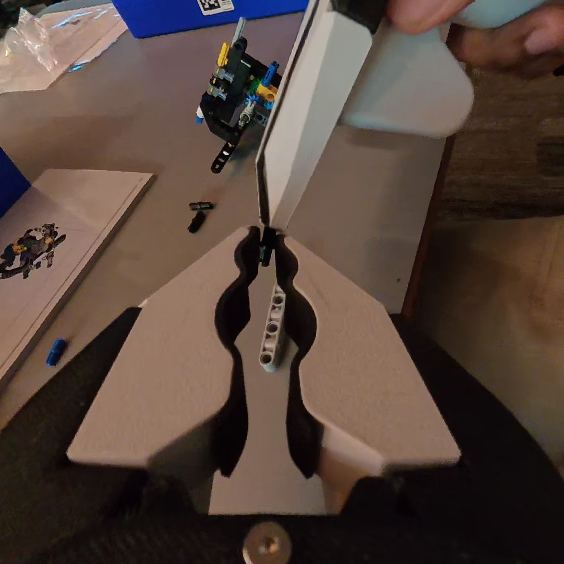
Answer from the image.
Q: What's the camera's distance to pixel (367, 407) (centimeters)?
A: Looks like 7.3 centimeters.
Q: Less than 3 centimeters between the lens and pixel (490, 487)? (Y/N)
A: N.
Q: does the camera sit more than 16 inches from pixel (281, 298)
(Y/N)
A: N.
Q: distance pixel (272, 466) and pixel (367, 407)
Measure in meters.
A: roughly 0.110 meters
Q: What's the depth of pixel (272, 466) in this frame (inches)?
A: I'd estimate 6.6 inches.
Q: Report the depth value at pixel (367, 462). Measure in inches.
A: Close to 2.6 inches.
